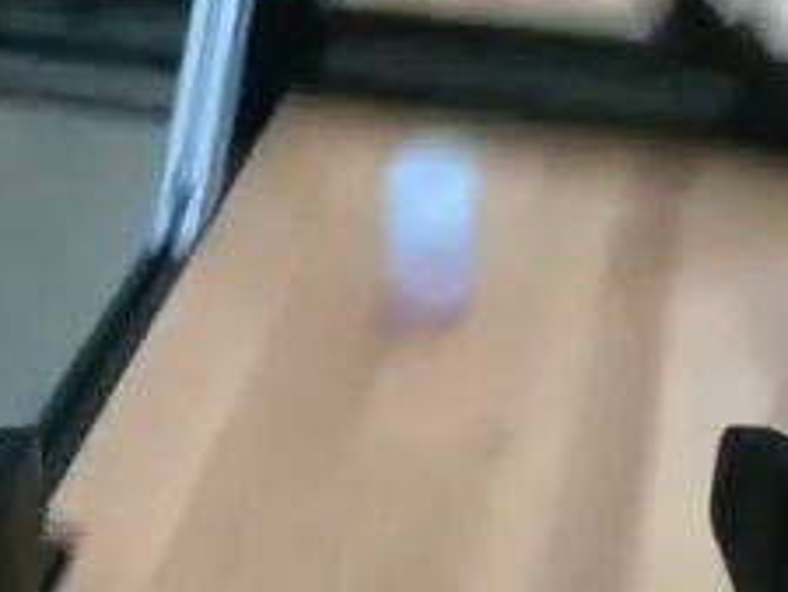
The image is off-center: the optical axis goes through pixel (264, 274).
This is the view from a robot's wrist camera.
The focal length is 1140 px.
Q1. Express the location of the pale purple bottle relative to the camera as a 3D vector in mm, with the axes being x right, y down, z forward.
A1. (58, -17, 395)

